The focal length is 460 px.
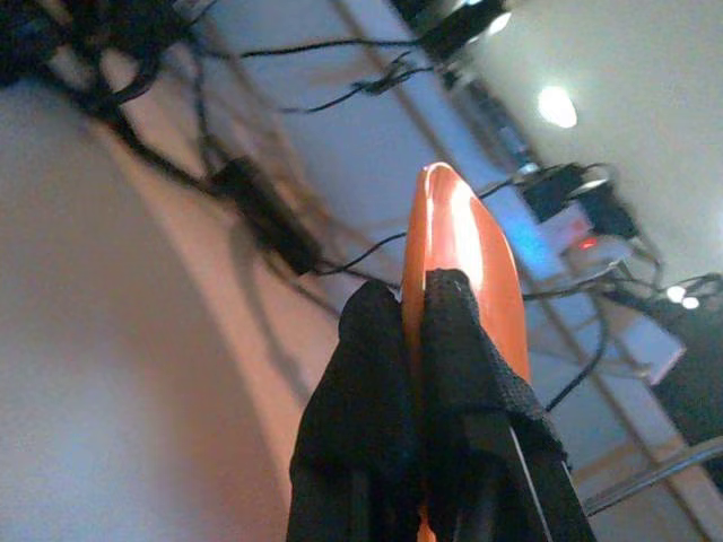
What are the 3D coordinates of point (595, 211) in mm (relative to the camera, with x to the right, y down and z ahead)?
(277, -70, 541)

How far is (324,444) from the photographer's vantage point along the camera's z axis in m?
0.060

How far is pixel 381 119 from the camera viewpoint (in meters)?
0.480

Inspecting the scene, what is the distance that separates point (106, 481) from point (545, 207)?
20.30 inches

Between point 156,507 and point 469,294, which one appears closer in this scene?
point 469,294

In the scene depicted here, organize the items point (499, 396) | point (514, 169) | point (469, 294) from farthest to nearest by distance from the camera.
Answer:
point (514, 169)
point (469, 294)
point (499, 396)

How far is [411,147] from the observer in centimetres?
48.4

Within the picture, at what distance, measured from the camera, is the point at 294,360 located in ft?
1.138

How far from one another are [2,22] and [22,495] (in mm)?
231

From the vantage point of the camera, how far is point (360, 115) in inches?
18.94

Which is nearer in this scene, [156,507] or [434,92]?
[156,507]

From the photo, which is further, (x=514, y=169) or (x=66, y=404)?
(x=514, y=169)

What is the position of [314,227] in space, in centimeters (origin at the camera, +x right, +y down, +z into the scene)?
(-5.5, -4.7, 50.5)

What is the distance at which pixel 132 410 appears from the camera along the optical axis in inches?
7.32

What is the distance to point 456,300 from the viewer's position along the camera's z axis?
0.259 feet

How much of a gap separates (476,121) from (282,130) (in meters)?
0.201

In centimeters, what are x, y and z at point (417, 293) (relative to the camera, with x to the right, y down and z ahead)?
(1.0, 0.4, 8.4)

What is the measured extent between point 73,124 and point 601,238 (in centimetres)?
51.6

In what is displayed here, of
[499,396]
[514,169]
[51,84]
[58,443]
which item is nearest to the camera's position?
[499,396]

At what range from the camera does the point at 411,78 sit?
1.517ft

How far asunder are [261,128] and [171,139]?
0.364 feet

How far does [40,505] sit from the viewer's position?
0.137 m

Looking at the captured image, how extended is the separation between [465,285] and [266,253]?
37.0cm
